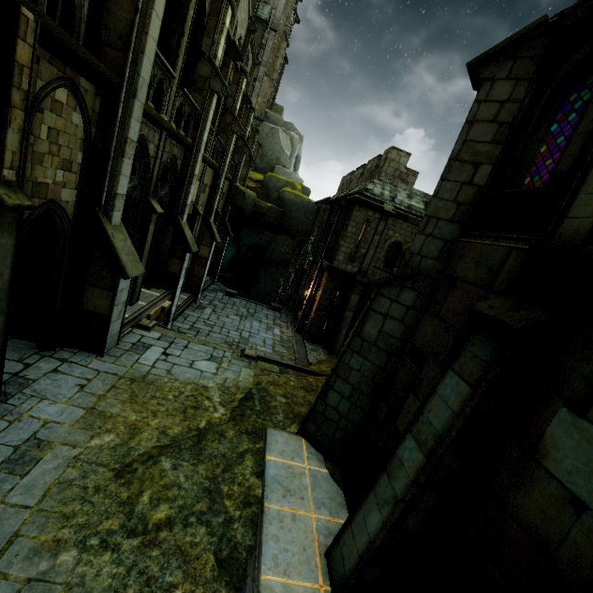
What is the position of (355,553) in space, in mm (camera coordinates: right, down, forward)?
(843, 3670, 4262)

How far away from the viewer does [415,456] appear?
3.98 metres

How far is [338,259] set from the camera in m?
18.4

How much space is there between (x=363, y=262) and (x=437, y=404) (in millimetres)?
15064

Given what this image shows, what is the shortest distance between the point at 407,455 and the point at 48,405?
22.7 feet

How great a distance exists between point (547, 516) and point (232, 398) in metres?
7.06

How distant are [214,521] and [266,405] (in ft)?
11.6

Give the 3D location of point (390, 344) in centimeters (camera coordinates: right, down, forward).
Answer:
(192, 99, 614)

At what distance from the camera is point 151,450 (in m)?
5.94

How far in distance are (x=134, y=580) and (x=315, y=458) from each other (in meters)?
3.89

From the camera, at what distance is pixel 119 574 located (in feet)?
13.1

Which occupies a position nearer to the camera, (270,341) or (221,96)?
(221,96)

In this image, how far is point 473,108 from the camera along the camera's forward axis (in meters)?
5.41

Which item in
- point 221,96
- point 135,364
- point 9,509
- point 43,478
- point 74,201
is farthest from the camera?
point 221,96

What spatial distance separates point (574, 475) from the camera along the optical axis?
2.68 m

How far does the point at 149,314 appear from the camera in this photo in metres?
11.5

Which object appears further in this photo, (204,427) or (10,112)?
(204,427)

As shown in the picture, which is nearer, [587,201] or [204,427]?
[587,201]

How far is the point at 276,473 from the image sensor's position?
611 cm

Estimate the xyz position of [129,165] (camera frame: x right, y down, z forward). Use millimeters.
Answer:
(-4197, -3294, 7560)

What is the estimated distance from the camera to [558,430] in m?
2.92

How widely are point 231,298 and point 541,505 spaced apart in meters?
22.7

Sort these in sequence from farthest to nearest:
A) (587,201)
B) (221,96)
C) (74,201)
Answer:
(221,96), (74,201), (587,201)
